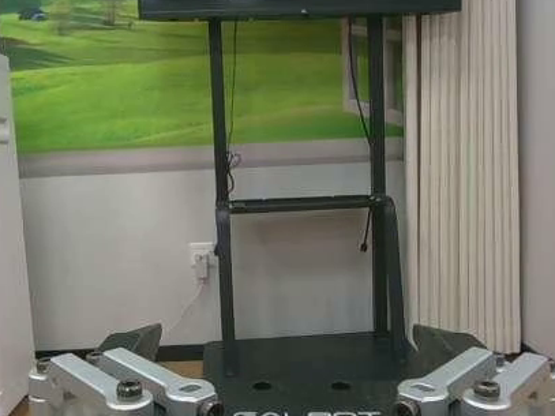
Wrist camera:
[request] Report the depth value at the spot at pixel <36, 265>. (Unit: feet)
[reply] 6.2
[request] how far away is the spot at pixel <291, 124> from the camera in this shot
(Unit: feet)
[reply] 6.1
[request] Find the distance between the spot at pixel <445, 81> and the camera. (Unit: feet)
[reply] 5.7
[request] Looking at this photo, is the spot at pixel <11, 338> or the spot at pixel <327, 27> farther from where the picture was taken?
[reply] spot at pixel <327, 27>
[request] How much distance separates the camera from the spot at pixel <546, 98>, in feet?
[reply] 5.4
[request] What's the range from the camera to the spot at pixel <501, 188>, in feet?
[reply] 5.8
